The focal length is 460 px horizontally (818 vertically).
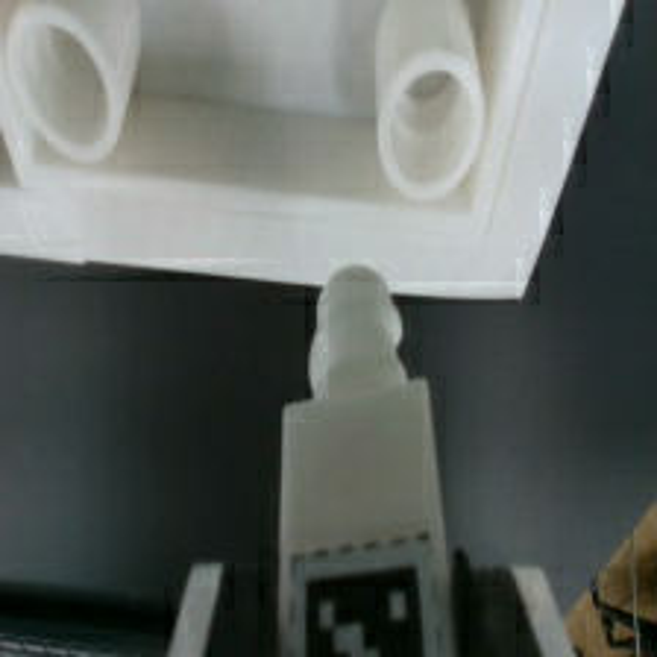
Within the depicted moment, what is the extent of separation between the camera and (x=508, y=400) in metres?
0.266

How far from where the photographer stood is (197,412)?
281 millimetres

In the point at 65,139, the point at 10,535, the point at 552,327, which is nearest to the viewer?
the point at 65,139

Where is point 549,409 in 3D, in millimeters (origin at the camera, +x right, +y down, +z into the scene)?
(125, 28, 269)

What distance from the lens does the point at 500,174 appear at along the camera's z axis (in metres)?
0.155

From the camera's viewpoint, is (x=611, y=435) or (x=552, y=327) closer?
(x=552, y=327)

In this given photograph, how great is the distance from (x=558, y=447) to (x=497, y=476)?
1.52 inches

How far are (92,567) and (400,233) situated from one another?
347 millimetres

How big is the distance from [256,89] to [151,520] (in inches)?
9.69

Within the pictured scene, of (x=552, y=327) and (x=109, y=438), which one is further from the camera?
(x=109, y=438)

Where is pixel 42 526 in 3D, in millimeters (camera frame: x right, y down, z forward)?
(-225, 88, 359)

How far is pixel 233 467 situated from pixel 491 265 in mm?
197

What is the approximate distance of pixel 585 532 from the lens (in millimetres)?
336

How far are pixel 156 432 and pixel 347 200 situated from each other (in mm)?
185

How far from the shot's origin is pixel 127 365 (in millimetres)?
261

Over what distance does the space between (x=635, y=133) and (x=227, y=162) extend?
156 millimetres

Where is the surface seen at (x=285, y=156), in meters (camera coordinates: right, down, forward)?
(-0.017, -0.034, 0.167)

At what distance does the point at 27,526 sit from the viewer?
36.0 cm

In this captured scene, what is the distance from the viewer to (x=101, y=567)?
39.2cm

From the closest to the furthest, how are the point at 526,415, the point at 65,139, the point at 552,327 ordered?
the point at 65,139 → the point at 552,327 → the point at 526,415

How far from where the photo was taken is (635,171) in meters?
0.189

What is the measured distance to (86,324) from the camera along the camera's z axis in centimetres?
24.5

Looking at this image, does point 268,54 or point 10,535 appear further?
point 10,535
